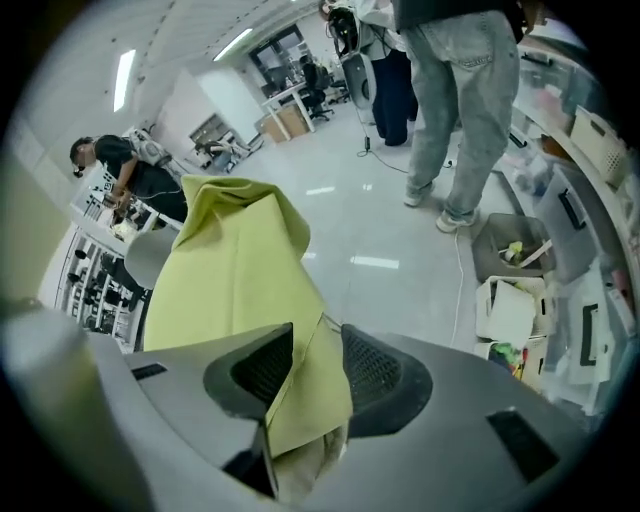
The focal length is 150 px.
Q1. Checking: how far is the spot at (250, 174) from my camera right now? [centimetres] Roughly is fine. Number only.
A1. 217

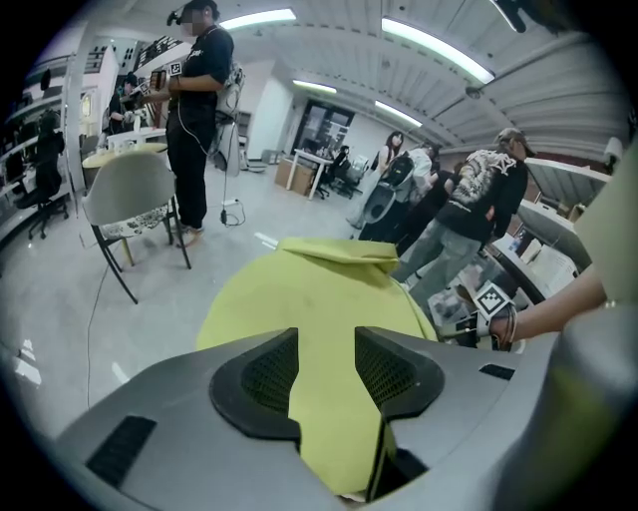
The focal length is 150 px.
Q2. Checking: how far is the spot at (355, 175) from my camera right now? [centimetres] Roughly is fine. Number only.
A2. 382

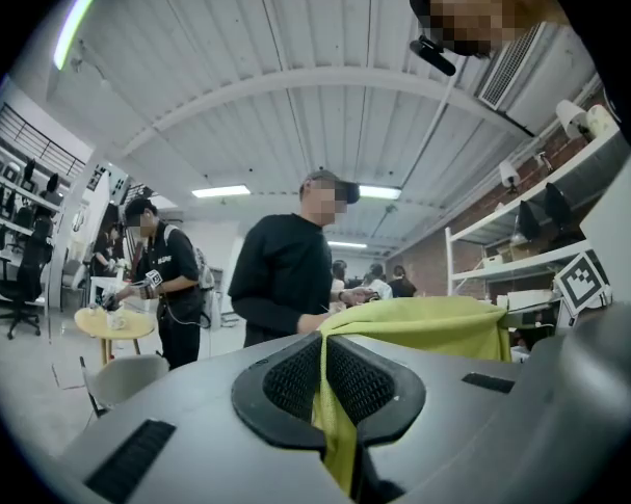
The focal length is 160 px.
Q3. Checking: how far is the spot at (452, 186) from my camera right now? [centimetres] Roughly is fine. Number only.
A3. 193

